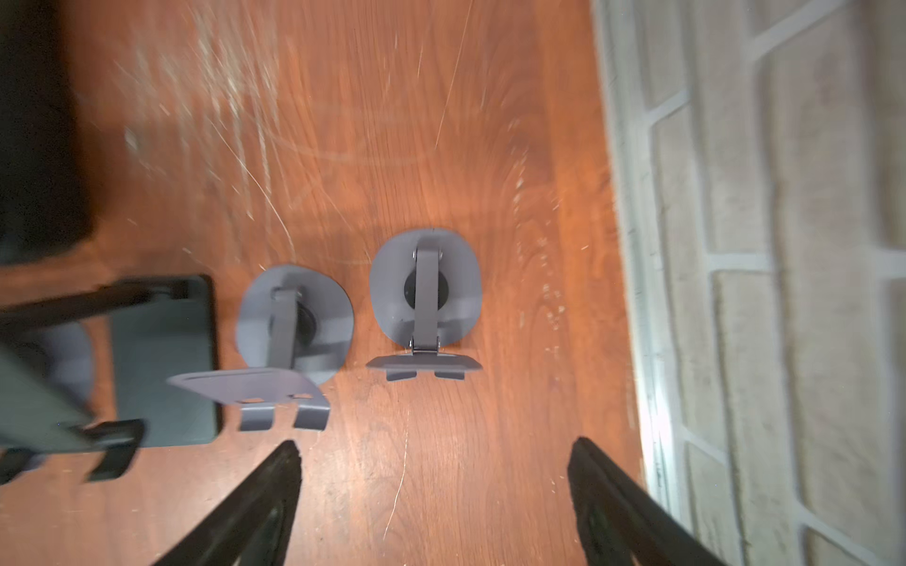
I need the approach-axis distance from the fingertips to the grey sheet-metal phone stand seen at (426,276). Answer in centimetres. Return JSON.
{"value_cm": 13.2}
